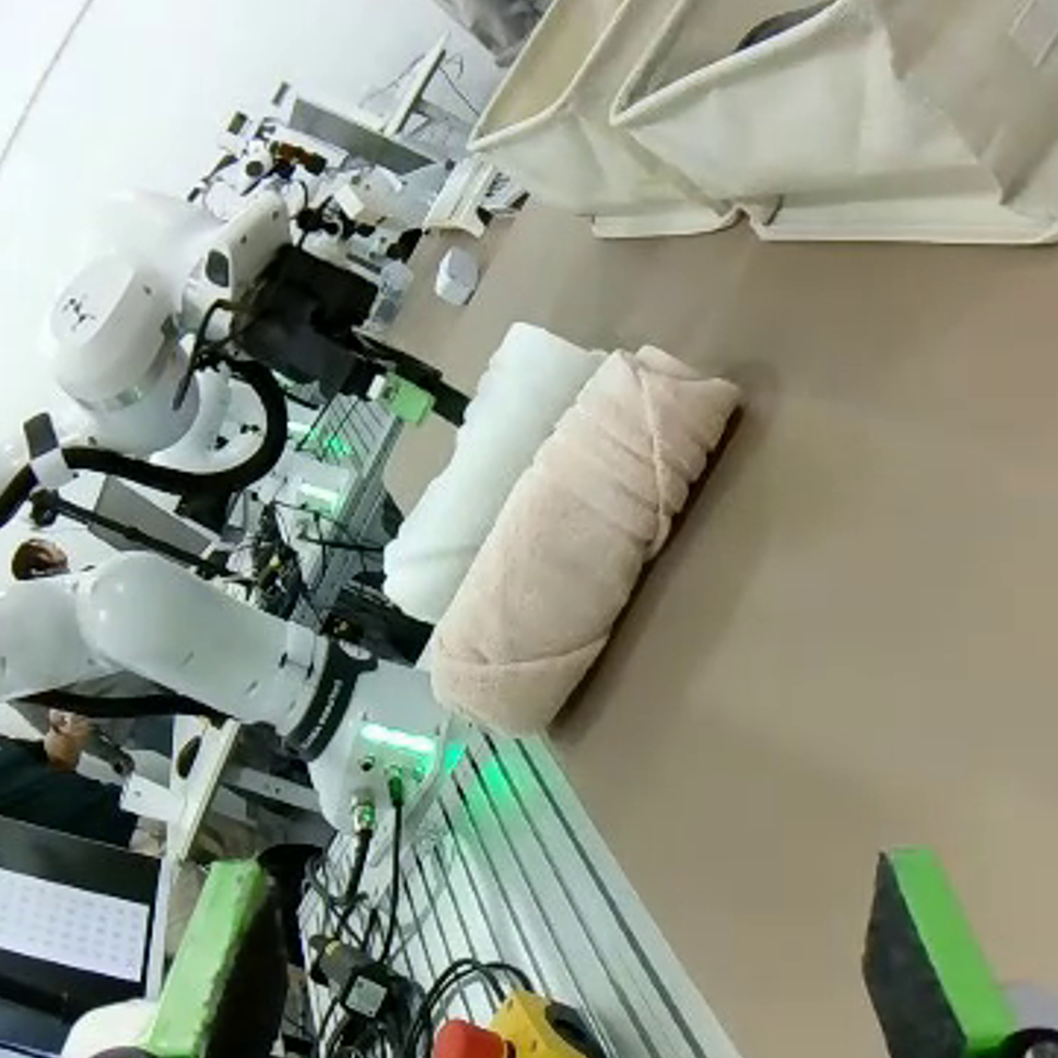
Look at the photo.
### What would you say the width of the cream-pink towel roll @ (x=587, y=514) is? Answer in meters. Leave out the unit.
0.078

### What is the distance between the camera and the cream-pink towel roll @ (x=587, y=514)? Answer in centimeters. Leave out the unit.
53.5

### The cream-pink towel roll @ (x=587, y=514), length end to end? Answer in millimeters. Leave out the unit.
217

